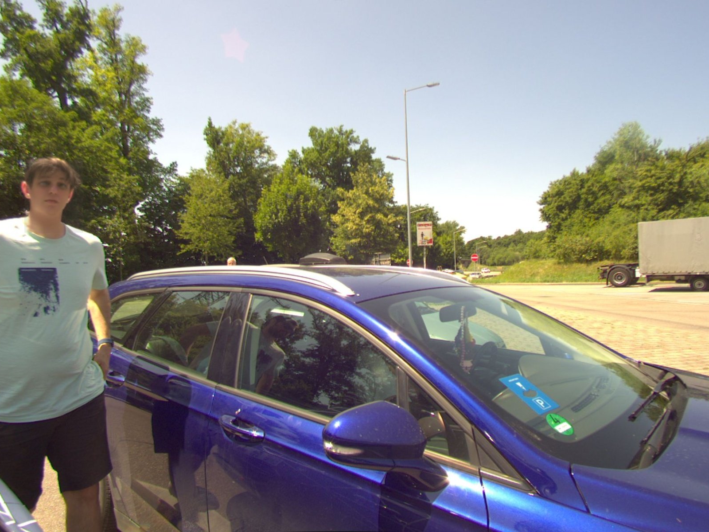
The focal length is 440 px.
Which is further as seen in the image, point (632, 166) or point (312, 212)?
point (632, 166)

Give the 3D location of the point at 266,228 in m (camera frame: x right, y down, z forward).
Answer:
(-6.98, -2.84, 34.38)

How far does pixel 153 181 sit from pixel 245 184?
861cm

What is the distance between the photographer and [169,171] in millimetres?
42158

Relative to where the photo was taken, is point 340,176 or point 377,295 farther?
point 340,176

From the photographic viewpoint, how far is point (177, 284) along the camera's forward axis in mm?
2254

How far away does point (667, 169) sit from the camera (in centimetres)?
3542

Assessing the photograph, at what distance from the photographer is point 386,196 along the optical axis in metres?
24.7

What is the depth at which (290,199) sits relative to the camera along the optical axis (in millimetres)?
34808

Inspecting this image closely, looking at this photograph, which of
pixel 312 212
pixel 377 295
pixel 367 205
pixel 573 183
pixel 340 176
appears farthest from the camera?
pixel 340 176

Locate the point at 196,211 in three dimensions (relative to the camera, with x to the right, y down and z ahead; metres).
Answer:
(-11.18, -3.74, 30.81)

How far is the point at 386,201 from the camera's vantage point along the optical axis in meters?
24.3

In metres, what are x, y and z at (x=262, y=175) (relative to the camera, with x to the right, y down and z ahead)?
(-11.95, -11.38, 56.82)

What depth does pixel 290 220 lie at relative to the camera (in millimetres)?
34931

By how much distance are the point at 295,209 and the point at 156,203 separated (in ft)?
46.2

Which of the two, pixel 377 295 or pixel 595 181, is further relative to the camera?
pixel 595 181

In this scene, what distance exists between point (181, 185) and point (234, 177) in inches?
214

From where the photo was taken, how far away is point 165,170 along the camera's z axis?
42844 millimetres

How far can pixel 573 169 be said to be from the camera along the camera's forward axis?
160ft

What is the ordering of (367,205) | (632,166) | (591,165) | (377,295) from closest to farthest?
(377,295), (367,205), (632,166), (591,165)

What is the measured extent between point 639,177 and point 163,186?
142ft

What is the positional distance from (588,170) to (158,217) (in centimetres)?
4490

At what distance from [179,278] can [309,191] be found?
116ft
